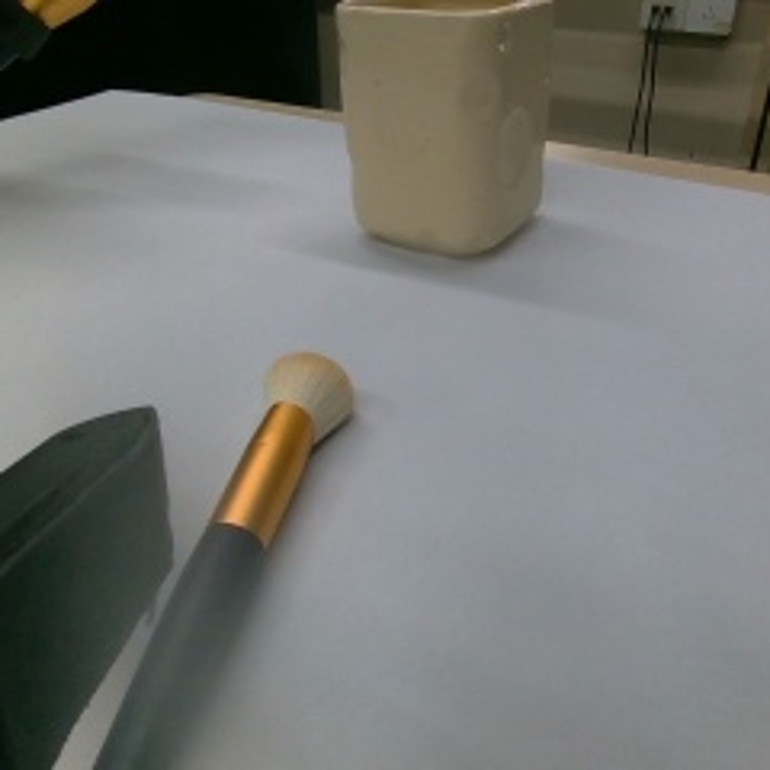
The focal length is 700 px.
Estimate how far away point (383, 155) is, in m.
0.322
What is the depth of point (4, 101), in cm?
129.5
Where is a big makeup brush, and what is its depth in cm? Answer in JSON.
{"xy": [309, 380], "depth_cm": 21.9}
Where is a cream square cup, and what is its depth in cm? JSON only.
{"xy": [444, 59], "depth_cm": 28.3}
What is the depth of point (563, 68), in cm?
150.2
